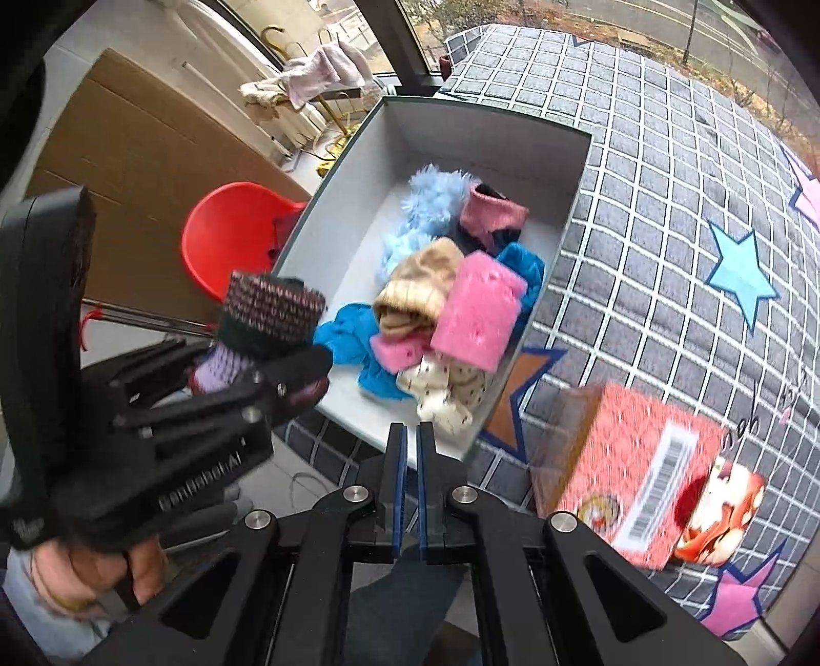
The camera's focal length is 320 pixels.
Input: What would you say the width of the pink foam sponge at (474, 329) is? [centimeters]
Output: 4.8 centimetres
Input: checking depth order, the pink foam sponge at (474, 329) or the box at (533, 160) nearer the camera?
Output: the pink foam sponge
Input: I'm curious how long the pink foam sponge at (474, 329) is. [centimeters]
Output: 6.9 centimetres
